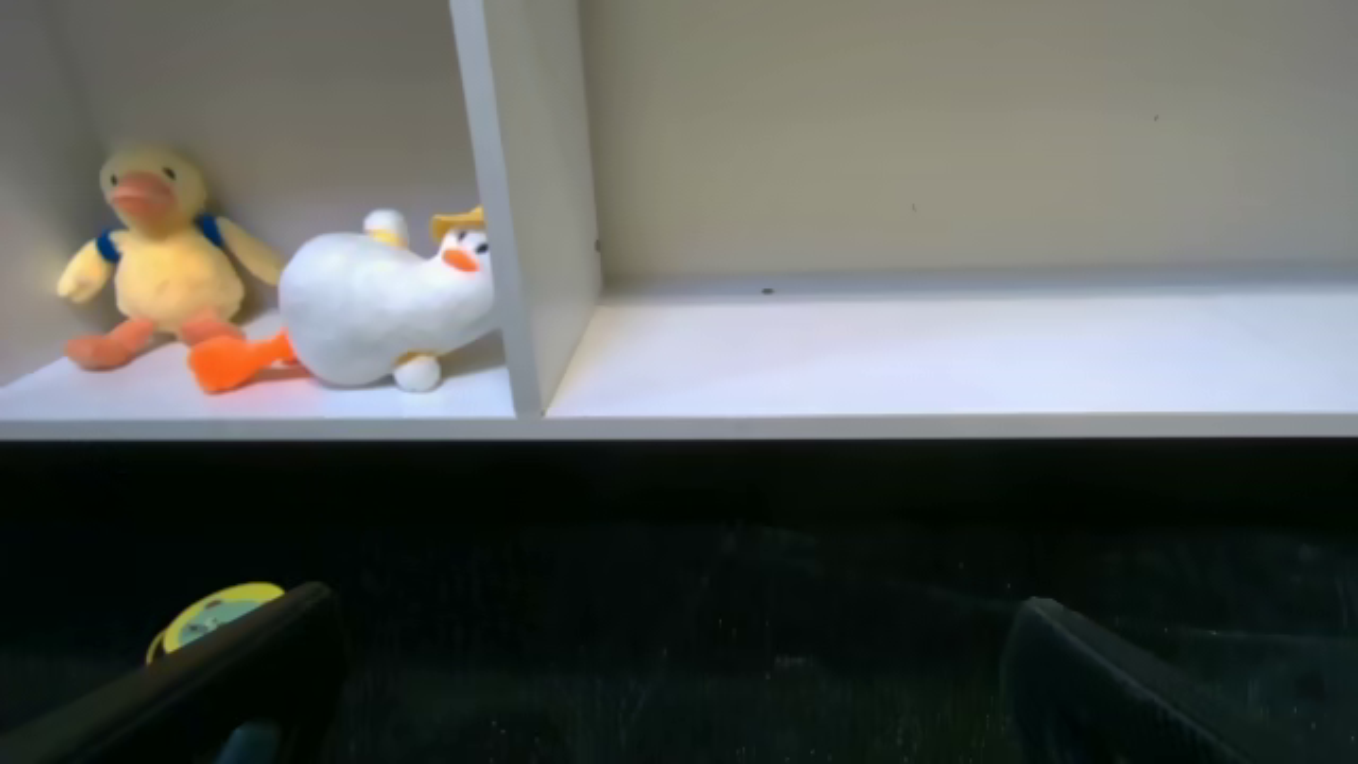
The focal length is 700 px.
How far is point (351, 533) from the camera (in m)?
0.363
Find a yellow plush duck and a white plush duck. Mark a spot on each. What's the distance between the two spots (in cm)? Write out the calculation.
Yellow plush duck: pixel (177, 283), depth ≈ 42.5 cm
White plush duck: pixel (385, 308), depth ≈ 35.1 cm
Gap across the image ≈ 16.3 cm
Depth gap = 42.5 - 35.1 = 7.4 cm
Straight-line distance = √(gap across the image² + depth gap²) = √(16.3² + 7.4²) = 17.9 cm
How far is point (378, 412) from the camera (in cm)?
35.1
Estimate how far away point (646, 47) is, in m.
0.437
